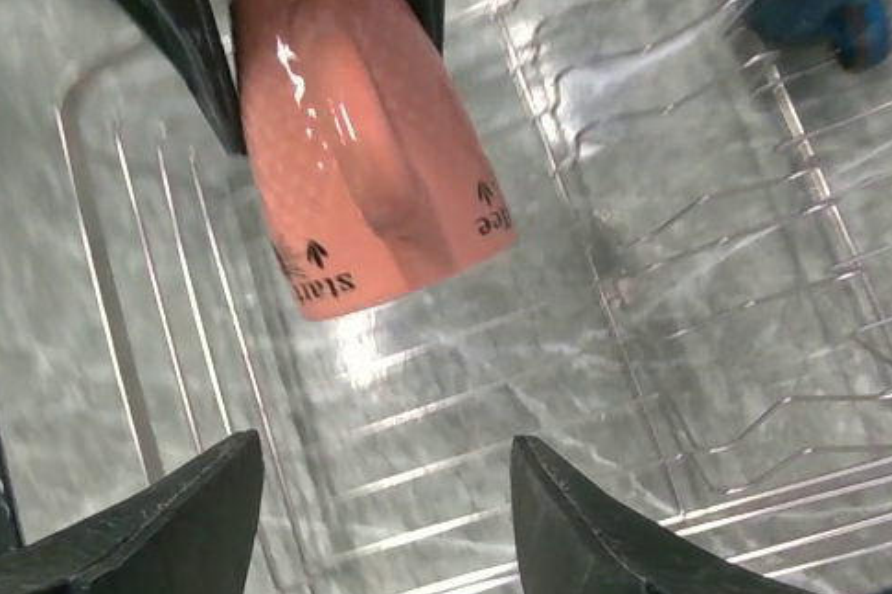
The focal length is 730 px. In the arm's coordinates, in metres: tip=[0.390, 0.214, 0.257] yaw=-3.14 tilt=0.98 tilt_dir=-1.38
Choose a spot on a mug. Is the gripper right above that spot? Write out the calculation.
Mug: pixel (383, 201)
Spot straight below the gripper: (527, 431)
Gap right in the picture ≈ -0.001 m
Gap up in the picture ≈ 0.053 m
Picture right, in the arm's axes = (cos(yaw), sin(yaw)) = (cos(-3.14), sin(-3.14)) = (-1.000, -0.002)
Picture up, in the arm's axes = (-sin(yaw), cos(yaw)) = (0.002, -1.000)
Move = gap right · picture right + gap up · picture up = -0.001 · (-1.000, -0.002) + 0.053 · (0.002, -1.000) = (0.001, -0.053) m
New position = tip + move = (0.390, 0.214) + (0.001, -0.053) = (0.391, 0.161) m
Length of the move = √(0.001² + (-0.053)²) = 0.053 m
Lined up (within 0.02 m)? 0.053 ≥ 0.02, so no
